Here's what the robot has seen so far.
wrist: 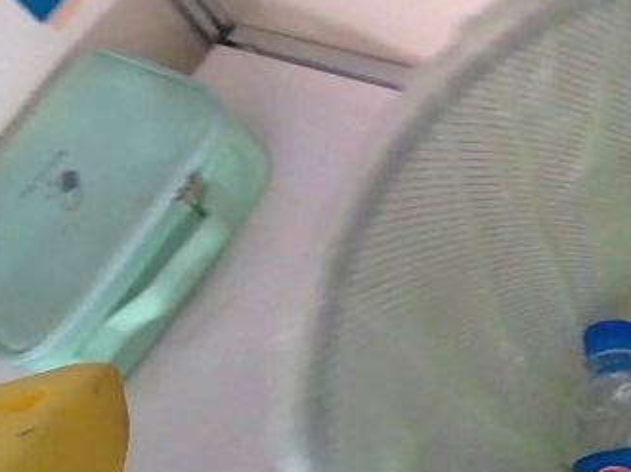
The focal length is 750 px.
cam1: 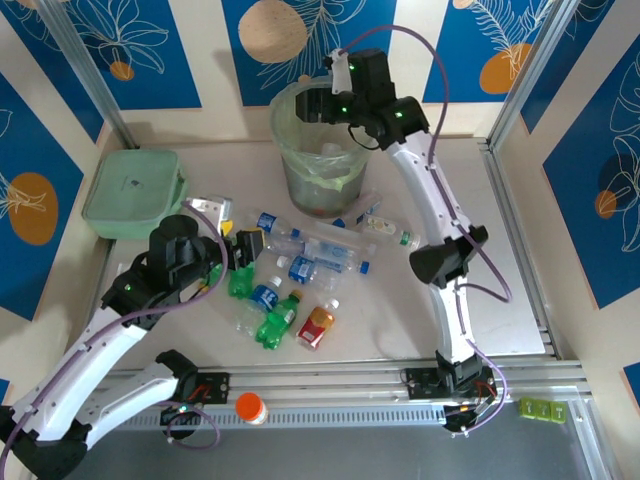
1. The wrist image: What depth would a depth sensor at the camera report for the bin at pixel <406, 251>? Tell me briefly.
I'd estimate 24.8 cm.
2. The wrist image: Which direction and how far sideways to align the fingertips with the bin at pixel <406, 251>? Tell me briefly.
Around 0.5 cm right.
